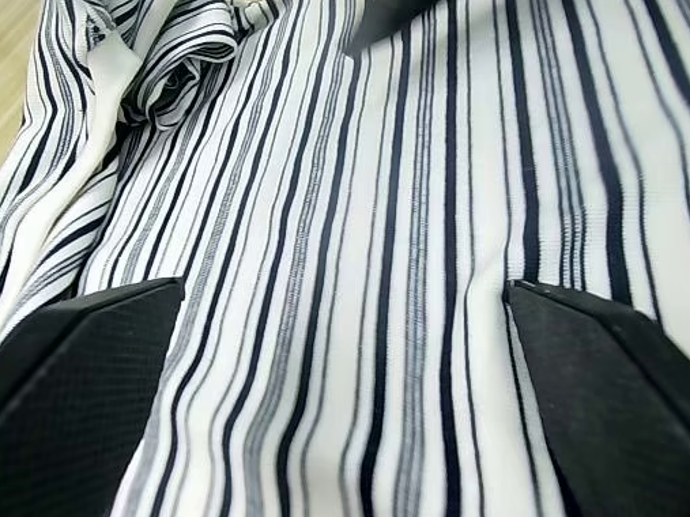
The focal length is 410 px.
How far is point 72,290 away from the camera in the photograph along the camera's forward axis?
0.178 meters

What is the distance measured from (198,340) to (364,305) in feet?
0.189

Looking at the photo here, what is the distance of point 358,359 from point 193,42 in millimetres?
193

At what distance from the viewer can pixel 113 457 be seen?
0.071 meters

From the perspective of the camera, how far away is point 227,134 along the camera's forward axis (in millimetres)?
199

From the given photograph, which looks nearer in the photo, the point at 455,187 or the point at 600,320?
the point at 600,320

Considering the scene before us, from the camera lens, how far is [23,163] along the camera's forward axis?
0.760 ft

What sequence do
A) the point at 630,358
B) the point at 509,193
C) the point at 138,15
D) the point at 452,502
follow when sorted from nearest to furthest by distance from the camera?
the point at 630,358 < the point at 452,502 < the point at 509,193 < the point at 138,15

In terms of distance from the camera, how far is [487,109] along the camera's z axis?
0.134 meters

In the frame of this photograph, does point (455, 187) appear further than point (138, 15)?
No

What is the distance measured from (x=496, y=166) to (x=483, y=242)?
0.086 feet

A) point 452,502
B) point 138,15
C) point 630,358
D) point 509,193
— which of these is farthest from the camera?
point 138,15

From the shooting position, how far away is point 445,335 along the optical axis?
0.336ft

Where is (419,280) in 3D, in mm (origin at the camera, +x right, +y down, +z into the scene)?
(21, 6, 114)

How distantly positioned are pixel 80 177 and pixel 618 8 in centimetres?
23.4

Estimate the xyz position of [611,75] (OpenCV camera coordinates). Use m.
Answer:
(0.077, -0.053, 0.119)

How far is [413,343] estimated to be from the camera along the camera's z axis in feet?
0.345

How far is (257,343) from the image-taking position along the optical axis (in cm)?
12.5

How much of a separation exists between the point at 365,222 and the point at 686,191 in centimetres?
8.2

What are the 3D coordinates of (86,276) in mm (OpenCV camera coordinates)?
(-110, 8, 179)

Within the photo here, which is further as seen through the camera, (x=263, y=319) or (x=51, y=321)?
(x=263, y=319)

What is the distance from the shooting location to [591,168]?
109 mm

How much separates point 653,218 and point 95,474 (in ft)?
0.406
